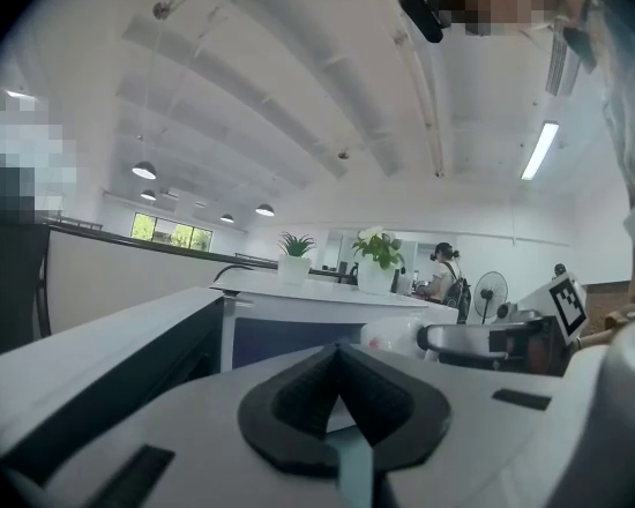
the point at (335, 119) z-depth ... 270 cm
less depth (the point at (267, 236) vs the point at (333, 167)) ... The point at (333, 167)
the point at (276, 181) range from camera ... 494 cm
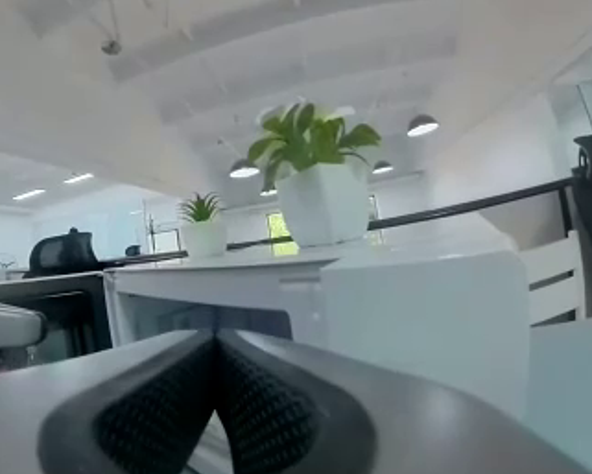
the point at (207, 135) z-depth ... 504 cm
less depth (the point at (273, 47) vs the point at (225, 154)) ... The point at (273, 47)
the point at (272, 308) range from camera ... 19 cm
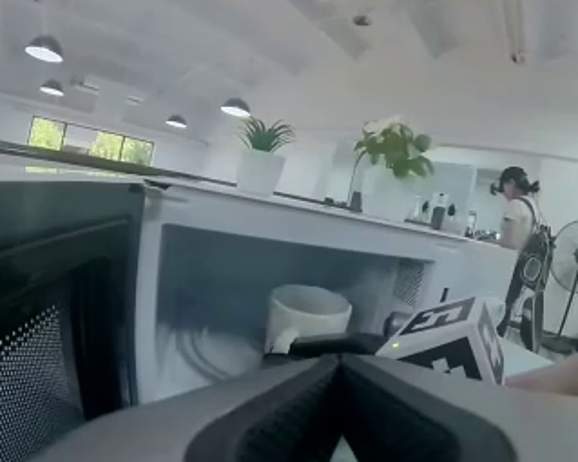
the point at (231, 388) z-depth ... 8 cm
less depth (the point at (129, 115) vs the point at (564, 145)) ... The point at (564, 145)
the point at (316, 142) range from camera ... 470 cm
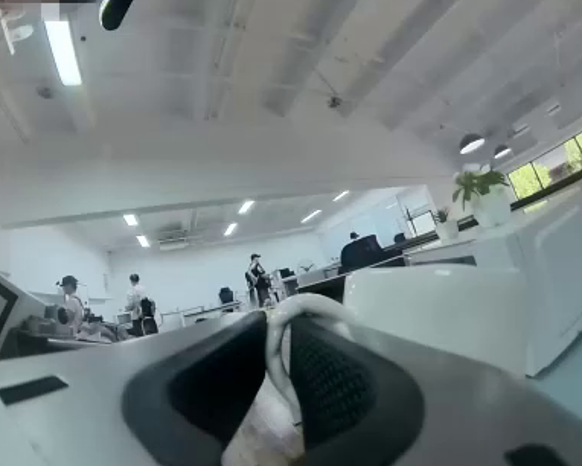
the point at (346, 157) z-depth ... 403 cm
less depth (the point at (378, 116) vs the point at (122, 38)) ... The point at (122, 38)
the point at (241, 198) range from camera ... 318 cm
